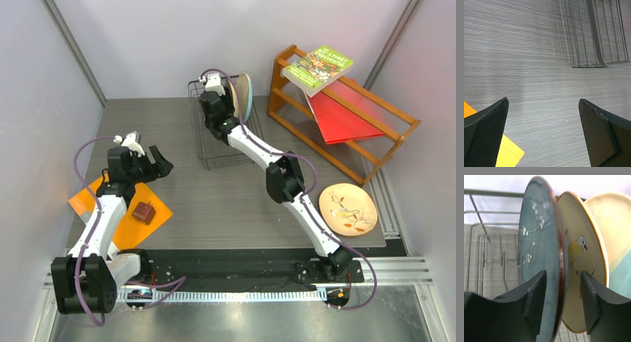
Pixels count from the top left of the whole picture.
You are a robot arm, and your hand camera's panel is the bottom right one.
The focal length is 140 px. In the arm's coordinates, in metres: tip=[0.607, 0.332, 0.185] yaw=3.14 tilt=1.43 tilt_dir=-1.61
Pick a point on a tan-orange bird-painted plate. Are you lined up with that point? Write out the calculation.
Tan-orange bird-painted plate: at (579, 251)
Going straight down, the gripper lands at: (546, 305)
Offset right in the image ≈ 0.021 m
Offset up in the image ≈ 0.034 m
Image right, in the arm's axes = (cos(yaw), sin(yaw)) = (cos(3.14), sin(3.14)) = (-1.000, 0.002)
Image up, in the arm's axes = (-sin(yaw), cos(yaw)) = (-0.002, -1.000)
Move = offset right × image right + offset up × image up = 0.021 × (-1.000, 0.002) + 0.034 × (-0.002, -1.000) = (-0.021, -0.034) m
Goal = tip + move = (0.607, 0.332) + (-0.021, -0.034) = (0.586, 0.298) m
Distance to move = √((-0.021)² + (-0.034)²) = 0.040 m
Lined up (within 0.02 m)? 0.040 ≥ 0.02, so no
